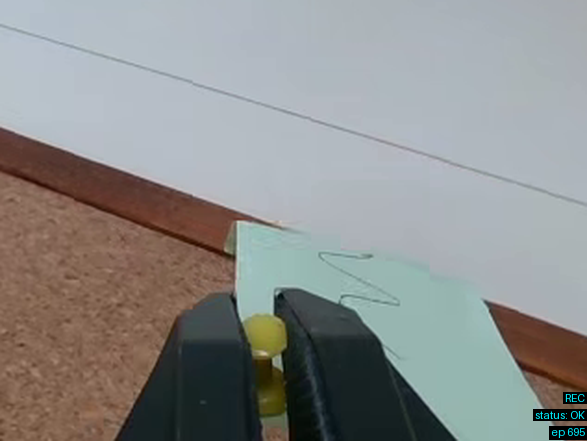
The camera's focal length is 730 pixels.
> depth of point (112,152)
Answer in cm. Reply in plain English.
It's about 25.3 centimeters away.
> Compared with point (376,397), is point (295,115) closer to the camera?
no
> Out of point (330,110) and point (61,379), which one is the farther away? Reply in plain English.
Point (330,110), it's more distant.
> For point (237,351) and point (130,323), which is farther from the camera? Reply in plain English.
point (130,323)
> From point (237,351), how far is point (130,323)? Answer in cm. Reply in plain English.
approx 10.8 centimeters
